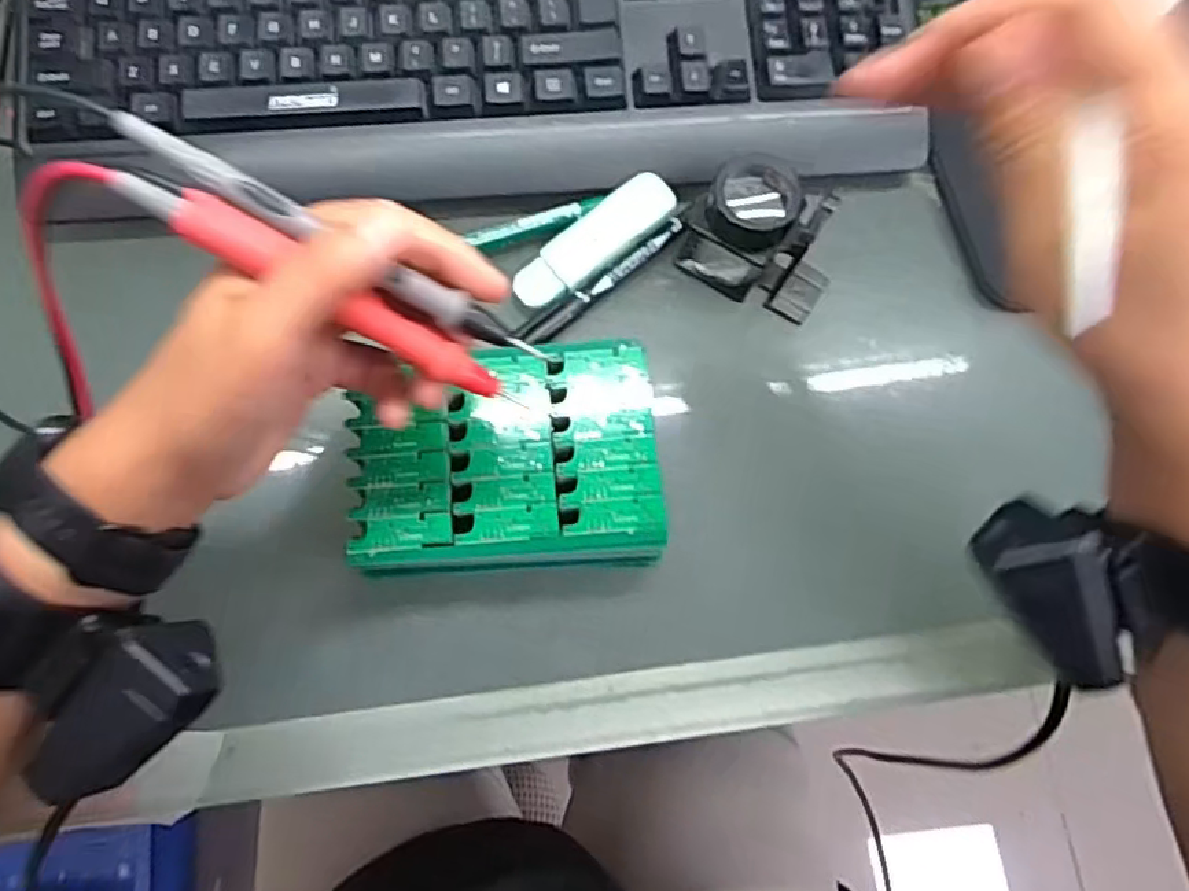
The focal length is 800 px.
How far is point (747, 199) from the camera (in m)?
0.336
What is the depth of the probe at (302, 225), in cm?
24.3
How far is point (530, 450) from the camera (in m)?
0.329
